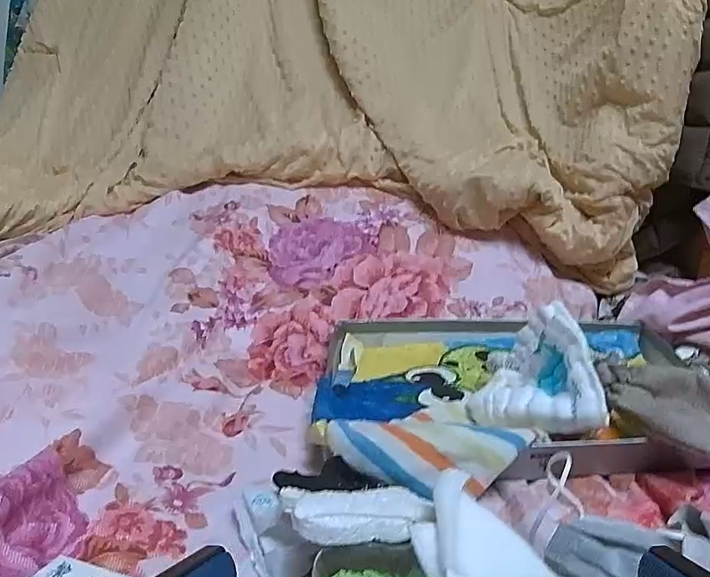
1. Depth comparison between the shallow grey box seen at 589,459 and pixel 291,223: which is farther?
pixel 291,223
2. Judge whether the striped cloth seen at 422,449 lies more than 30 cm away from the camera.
yes
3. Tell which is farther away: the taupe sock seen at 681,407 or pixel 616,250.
pixel 616,250
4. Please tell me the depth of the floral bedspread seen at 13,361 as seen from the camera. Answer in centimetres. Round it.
45 cm
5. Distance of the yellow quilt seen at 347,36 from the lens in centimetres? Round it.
95 cm
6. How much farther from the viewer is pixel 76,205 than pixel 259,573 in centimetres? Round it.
44 cm
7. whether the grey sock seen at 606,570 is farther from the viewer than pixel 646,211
no
